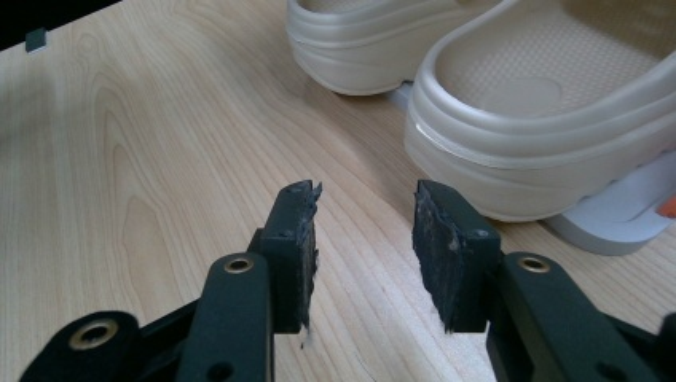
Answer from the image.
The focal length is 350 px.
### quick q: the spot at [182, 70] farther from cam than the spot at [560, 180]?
yes

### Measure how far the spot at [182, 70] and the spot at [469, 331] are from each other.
approximately 12.0 inches

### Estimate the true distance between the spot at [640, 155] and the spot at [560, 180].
approximately 1.6 inches

